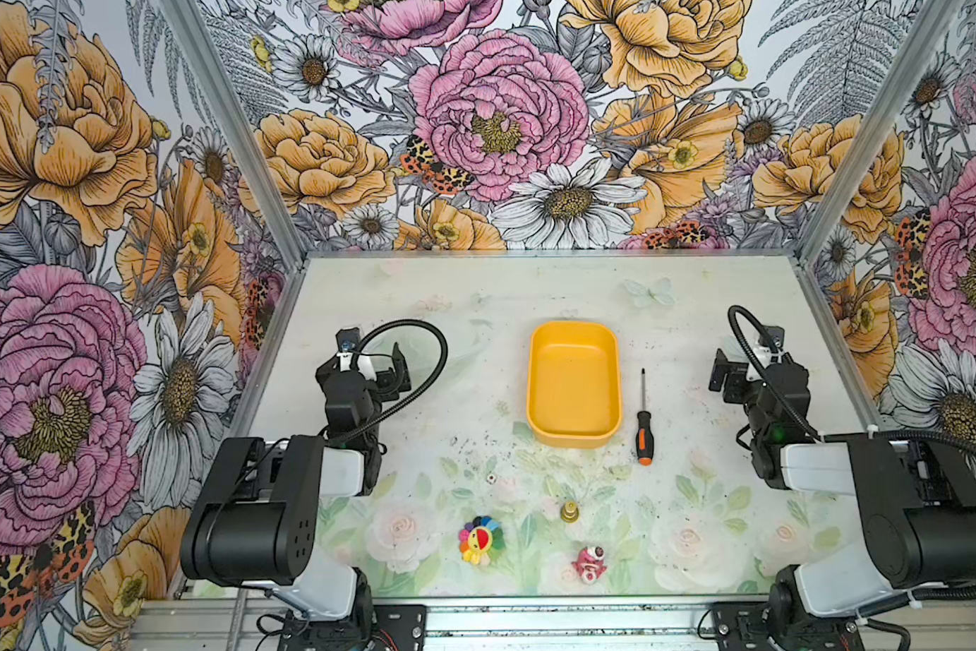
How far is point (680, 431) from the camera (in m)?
0.963
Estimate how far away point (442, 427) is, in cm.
95.8
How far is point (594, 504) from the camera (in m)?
0.874
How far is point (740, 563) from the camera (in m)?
0.822
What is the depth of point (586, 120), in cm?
102.8
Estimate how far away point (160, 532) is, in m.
0.815
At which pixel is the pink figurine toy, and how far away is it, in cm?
(590, 566), 77.4 cm
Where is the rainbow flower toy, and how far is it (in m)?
(481, 539), 0.823 m
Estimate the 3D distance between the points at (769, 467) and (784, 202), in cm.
68.3
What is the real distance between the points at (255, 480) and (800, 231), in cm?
120.0
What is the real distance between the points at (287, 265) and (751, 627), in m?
1.146
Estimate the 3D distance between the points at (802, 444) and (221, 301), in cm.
98.2
